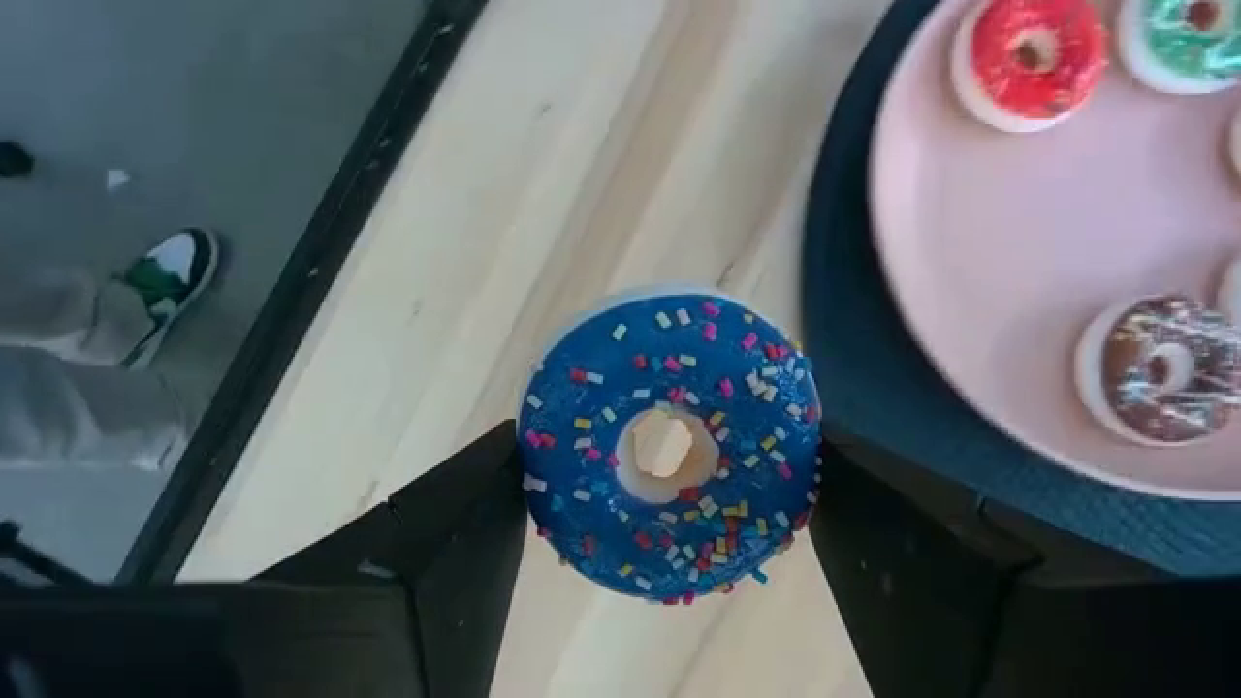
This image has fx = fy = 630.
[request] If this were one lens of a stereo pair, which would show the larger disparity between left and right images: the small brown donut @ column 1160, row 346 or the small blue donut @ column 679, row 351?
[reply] The small blue donut
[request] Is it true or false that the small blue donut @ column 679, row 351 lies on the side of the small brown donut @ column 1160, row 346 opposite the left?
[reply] False
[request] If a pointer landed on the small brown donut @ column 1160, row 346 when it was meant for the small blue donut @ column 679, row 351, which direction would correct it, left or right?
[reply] Left
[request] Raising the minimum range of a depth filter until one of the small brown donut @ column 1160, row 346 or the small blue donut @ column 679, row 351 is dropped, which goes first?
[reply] The small blue donut
